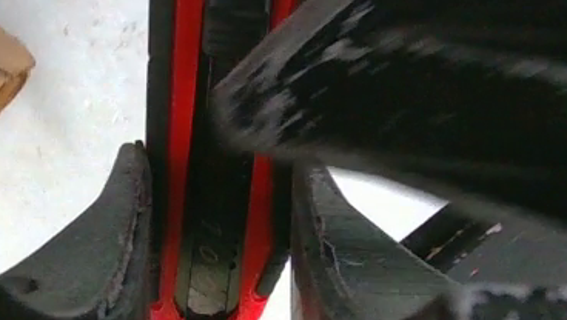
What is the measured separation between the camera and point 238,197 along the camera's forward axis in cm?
13.5

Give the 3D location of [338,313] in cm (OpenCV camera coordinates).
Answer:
(0.5, 1.5, 6.9)

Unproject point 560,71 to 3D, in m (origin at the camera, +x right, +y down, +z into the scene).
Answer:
(0.033, -0.011, 0.081)

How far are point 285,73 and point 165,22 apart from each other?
0.040 m

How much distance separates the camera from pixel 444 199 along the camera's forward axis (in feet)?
0.321

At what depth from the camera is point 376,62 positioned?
90 mm

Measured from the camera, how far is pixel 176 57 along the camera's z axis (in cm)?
12.6

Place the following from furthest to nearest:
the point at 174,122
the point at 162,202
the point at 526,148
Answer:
the point at 174,122 → the point at 162,202 → the point at 526,148

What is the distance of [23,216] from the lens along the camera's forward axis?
0.897ft

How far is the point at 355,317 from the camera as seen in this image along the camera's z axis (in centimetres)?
6.3

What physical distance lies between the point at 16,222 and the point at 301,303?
20.3cm

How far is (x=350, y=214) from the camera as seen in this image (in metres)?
0.107

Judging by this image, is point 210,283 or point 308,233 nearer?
point 308,233

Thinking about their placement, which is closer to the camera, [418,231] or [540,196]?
[540,196]

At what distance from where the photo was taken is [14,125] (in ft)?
0.902

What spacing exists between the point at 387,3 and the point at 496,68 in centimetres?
1.6

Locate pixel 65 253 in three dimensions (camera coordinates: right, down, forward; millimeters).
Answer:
(-29, 12, 88)

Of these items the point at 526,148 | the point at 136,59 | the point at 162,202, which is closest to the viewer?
the point at 526,148

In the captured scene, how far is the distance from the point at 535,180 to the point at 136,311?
54mm

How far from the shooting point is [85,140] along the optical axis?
0.916ft

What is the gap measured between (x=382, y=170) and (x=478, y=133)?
1.6 cm

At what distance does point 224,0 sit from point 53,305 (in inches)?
2.80
